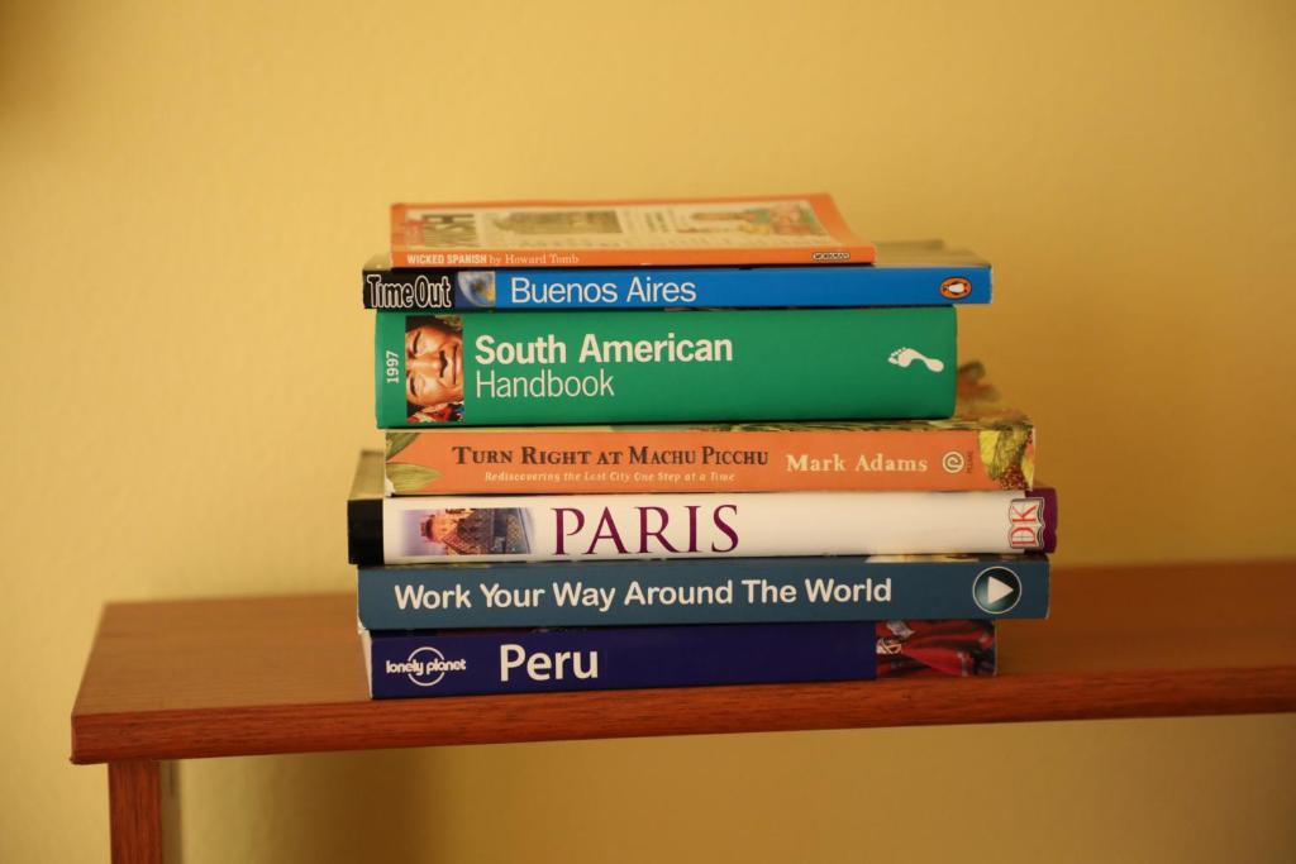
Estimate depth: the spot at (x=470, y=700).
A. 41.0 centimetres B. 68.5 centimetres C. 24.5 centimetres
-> B.
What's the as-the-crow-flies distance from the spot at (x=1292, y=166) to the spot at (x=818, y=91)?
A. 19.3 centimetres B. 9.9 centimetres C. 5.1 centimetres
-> A.
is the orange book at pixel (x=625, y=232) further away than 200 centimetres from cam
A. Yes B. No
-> B.
